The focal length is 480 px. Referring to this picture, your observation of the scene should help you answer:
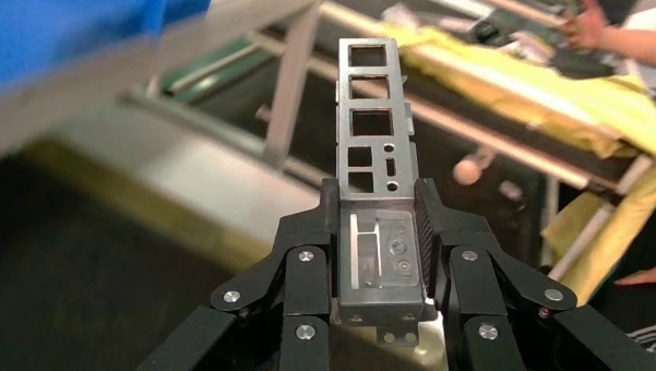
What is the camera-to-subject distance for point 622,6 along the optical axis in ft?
4.89

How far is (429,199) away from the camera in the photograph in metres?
0.15

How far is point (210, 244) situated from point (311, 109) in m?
1.03

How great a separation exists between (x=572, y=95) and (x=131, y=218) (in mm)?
758

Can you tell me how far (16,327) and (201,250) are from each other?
0.14 meters

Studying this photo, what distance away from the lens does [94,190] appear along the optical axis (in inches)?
17.60

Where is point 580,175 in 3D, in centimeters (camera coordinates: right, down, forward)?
(45.0, -1.9, 82.3)

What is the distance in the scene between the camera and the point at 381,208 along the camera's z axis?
17.1 cm

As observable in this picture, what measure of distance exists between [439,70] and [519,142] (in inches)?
7.69

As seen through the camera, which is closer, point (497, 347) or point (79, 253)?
point (497, 347)

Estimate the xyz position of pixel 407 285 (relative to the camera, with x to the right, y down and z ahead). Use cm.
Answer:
(2.6, 3.2, 15.0)

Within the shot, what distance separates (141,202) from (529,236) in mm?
1071

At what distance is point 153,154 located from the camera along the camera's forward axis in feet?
1.76

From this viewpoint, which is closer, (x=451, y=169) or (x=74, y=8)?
(x=74, y=8)

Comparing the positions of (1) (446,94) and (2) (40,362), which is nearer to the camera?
(2) (40,362)

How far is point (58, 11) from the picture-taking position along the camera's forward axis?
21.6 centimetres

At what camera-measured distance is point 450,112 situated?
34.16 inches

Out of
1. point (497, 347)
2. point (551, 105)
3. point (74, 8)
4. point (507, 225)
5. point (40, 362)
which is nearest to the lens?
point (497, 347)

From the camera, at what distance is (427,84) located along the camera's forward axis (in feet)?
2.88

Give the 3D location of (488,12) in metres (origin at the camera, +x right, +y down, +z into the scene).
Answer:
(0.465, -0.500, 1.355)

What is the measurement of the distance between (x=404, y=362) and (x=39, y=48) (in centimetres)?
31.8

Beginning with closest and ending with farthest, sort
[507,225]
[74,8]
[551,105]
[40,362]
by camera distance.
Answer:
[74,8], [40,362], [551,105], [507,225]

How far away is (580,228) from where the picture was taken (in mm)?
919
